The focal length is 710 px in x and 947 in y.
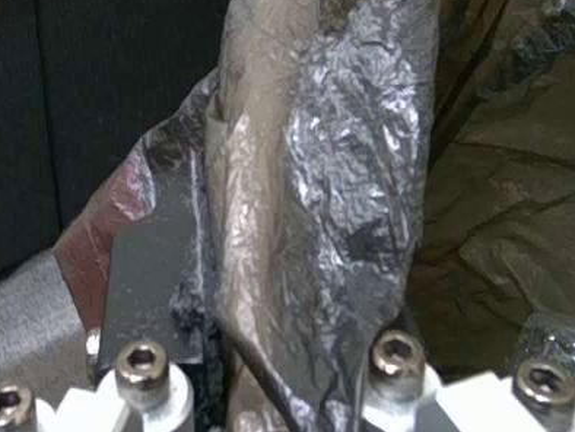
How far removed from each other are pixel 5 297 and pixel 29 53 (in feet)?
0.432

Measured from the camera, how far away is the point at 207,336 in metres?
0.109

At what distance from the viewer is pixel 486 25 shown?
0.571 ft

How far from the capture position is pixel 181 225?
0.127 m

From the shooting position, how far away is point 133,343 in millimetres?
101

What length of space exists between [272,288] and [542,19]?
99 millimetres

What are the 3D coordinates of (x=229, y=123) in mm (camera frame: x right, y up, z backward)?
(-11, 13, -129)

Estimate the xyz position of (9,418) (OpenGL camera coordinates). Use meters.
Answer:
(-0.036, -0.020, -0.090)

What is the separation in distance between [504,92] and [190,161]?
0.281ft

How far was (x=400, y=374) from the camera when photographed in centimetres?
10.3

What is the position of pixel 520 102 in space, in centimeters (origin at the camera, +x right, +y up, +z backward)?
(5.7, 2.2, -18.8)

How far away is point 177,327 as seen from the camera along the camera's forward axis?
0.356 ft

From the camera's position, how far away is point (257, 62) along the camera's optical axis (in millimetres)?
133

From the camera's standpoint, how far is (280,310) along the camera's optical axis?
0.109m

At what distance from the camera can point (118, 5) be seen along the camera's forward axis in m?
0.411

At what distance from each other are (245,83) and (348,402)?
0.049m

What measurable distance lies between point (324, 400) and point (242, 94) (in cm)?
4.6
